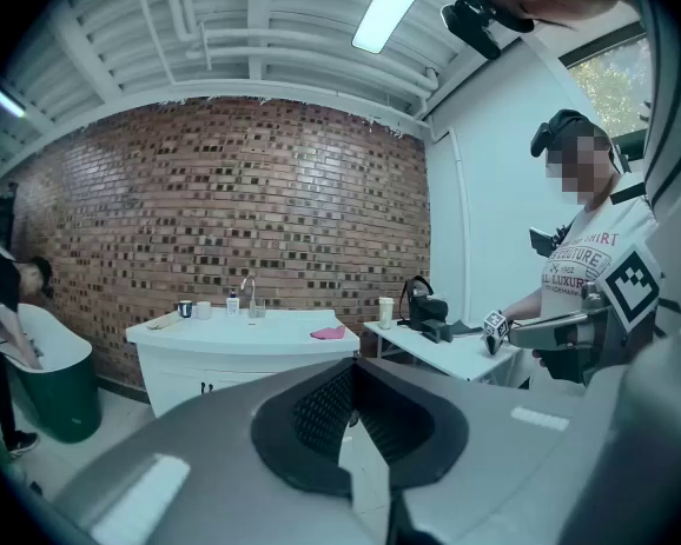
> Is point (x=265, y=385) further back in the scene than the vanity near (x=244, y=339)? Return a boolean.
False
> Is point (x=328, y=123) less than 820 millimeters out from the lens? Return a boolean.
False
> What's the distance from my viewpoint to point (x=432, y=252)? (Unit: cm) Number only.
144.2
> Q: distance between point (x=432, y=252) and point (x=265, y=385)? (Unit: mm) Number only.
1630
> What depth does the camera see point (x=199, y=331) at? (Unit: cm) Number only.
67.7
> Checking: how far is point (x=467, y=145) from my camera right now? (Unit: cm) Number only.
103.5
